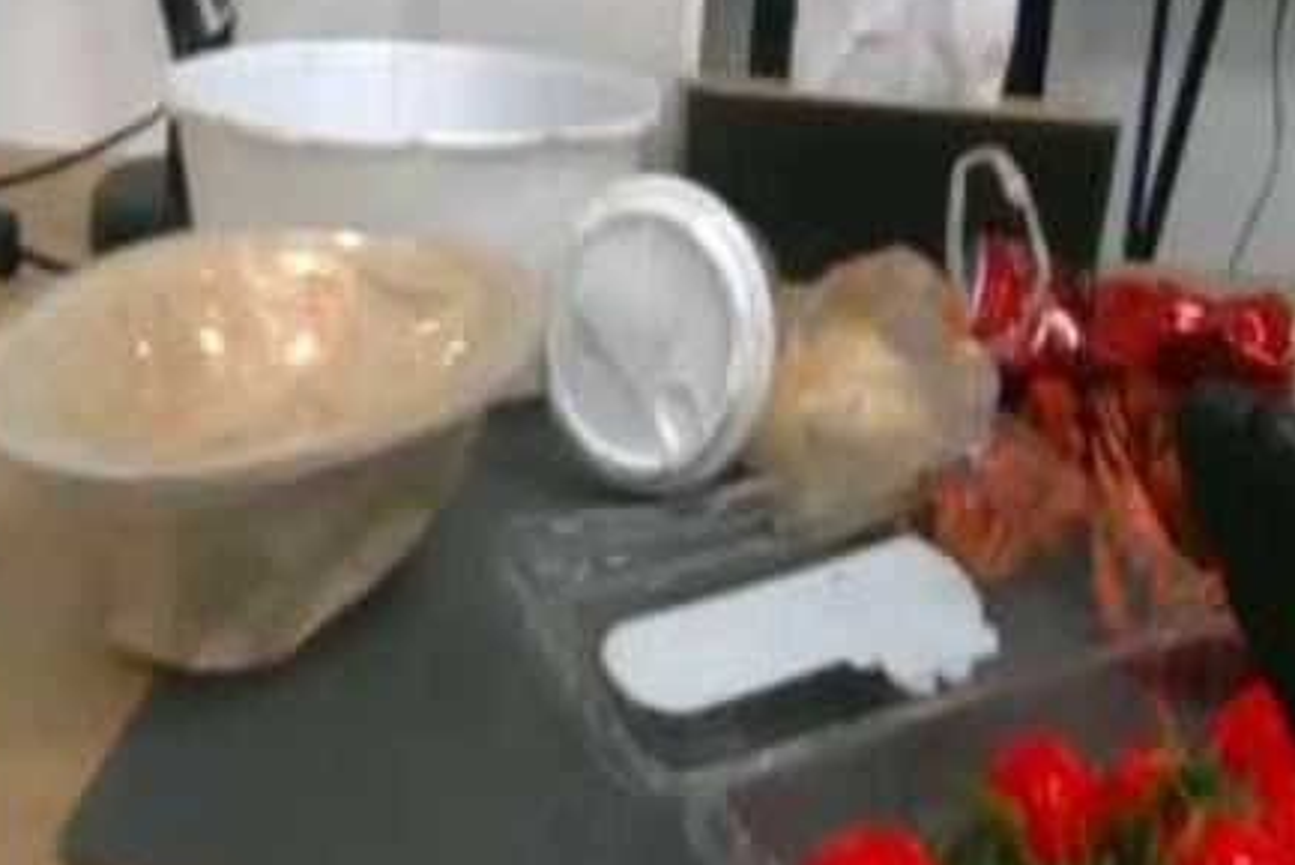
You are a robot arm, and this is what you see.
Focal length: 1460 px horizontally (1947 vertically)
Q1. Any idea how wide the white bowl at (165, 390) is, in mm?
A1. 115 mm

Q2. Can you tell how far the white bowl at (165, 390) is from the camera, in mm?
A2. 453 mm

